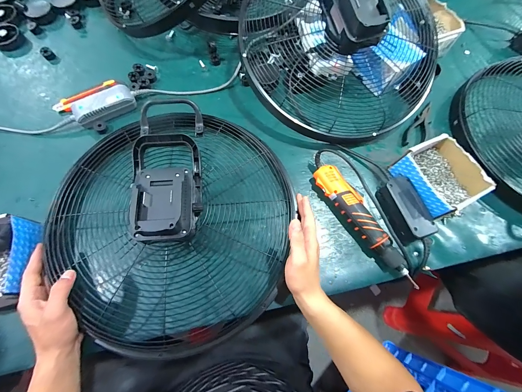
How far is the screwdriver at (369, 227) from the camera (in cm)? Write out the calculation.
Edges: (319, 166), (414, 287)
Real size across the view ≈ 29.5 cm
Size in pixels = √((414 − 319)² + (287 − 166)²) = 154 px
Focal length ≈ 240 px
Distance = focal length × real size ÷ size in pixels = 240 × 29.5 ÷ 154 = 46.0 cm
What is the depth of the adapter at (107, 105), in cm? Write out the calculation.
Edges: (74, 118), (133, 93)
Real size across the view ≈ 14.2 cm
Size in pixels = √((133 − 74)² + (118 − 93)²) = 64 px
Distance = focal length × real size ÷ size in pixels = 240 × 14.2 ÷ 64 = 53.2 cm
